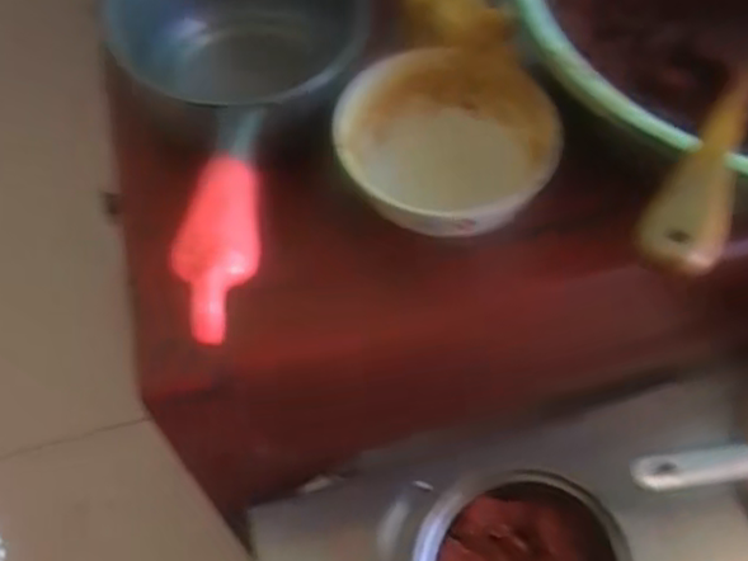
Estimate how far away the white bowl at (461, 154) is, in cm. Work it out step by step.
Edges: (332, 142), (563, 142)
Physical size ≈ 15.0 cm
Apparent size = 563 − 332 = 231 px
Focal length ≈ 840 px
Distance from the camera = focal length × physical size / apparent size = 840 × 15.0 / 231 = 54.5 cm
